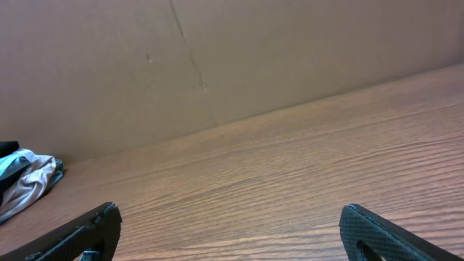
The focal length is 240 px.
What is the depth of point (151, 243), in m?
0.346
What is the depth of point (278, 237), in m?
0.290
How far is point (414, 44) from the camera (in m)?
0.533
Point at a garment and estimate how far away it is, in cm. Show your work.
Location: (26, 191)
Edge pixels: (16, 181), (36, 199)
Size in the image = sqrt((36 - 16)^2 + (199 - 181)^2) = 27 px
Real size ≈ 6.3 cm
Depth = focal length * real size / size in the image = 240 * 6.3 / 27 = 56.0 cm
